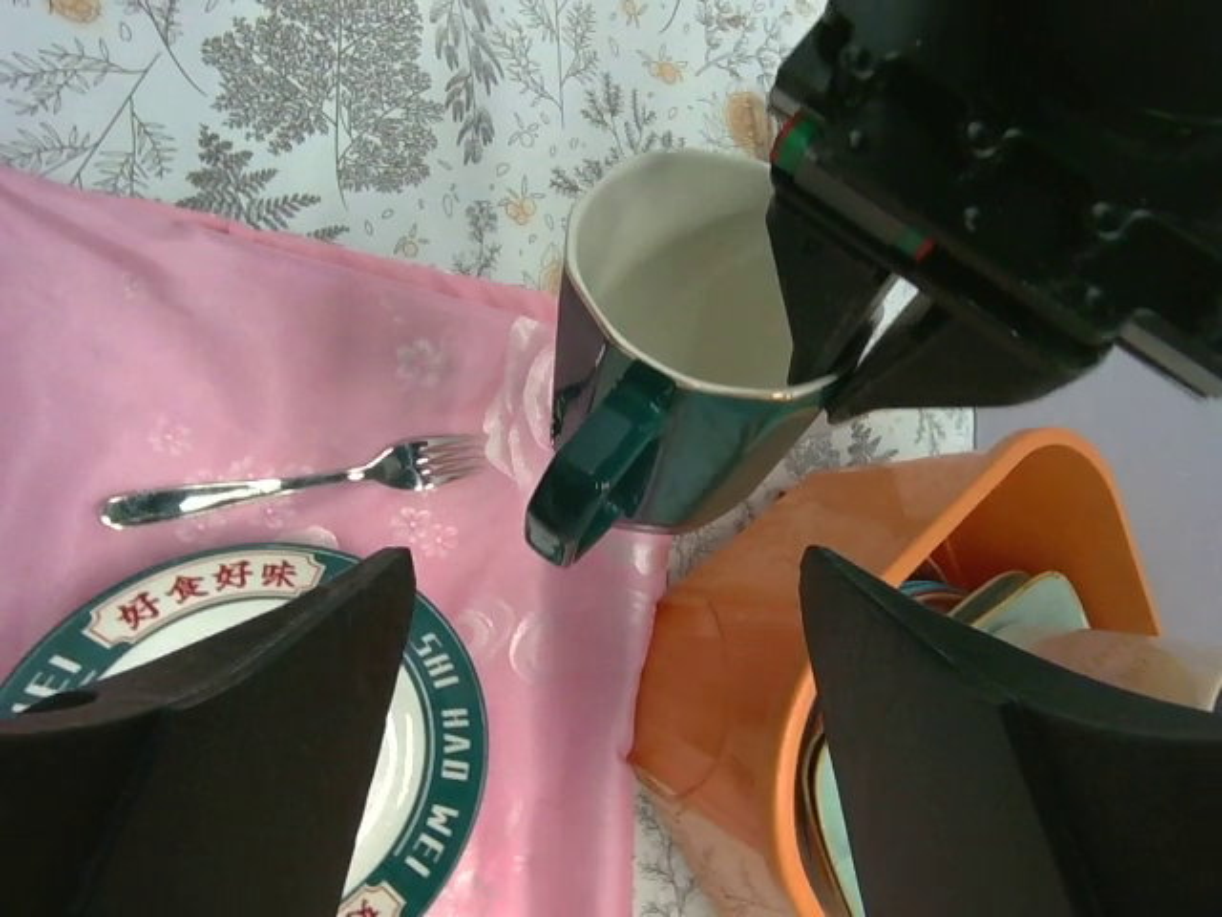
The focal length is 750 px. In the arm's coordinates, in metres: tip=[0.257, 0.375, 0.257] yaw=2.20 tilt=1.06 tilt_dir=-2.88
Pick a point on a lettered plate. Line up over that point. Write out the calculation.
Lettered plate: at (426, 791)
Going straight down, the gripper lands at: (345, 541)
Error right in the image ≈ 0.040 m
Error up in the image ≈ -0.119 m
Image right, in the arm's axes = (cos(yaw), sin(yaw)) = (cos(2.20), sin(2.20)) = (-0.589, 0.808)
Image up, in the arm's axes = (-sin(yaw), cos(yaw)) = (-0.808, -0.589)
Move = error right × image right + error up × image up = 0.040 × (-0.589, 0.808) + (-0.119) × (-0.808, -0.589) = (0.073, 0.102) m
Target = tip + move = (0.257, 0.375) + (0.073, 0.102) = (0.330, 0.477) m
Distance to move = √(0.073² + 0.102²) = 0.125 m
Already lined up (within 0.02 m)? 0.125 ≥ 0.02, so no
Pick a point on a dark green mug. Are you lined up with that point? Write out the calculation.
Dark green mug: at (676, 411)
Going straight down, the gripper lands at: (345, 541)
Error right in the image ≈ 0.026 m
Error up in the image ≈ 0.033 m
Image right, in the arm's axes = (cos(yaw), sin(yaw)) = (cos(2.20), sin(2.20)) = (-0.589, 0.808)
Image up, in the arm's axes = (-sin(yaw), cos(yaw)) = (-0.808, -0.589)
Move = error right × image right + error up × image up = 0.026 × (-0.589, 0.808) + 0.033 × (-0.808, -0.589) = (-0.042, 0.002) m
Target = tip + move = (0.257, 0.375) + (-0.042, 0.002) = (0.215, 0.377) m
Distance to move = √((-0.042)² + 0.002²) = 0.042 m
Lined up (within 0.02 m)? 0.042 ≥ 0.02, so no
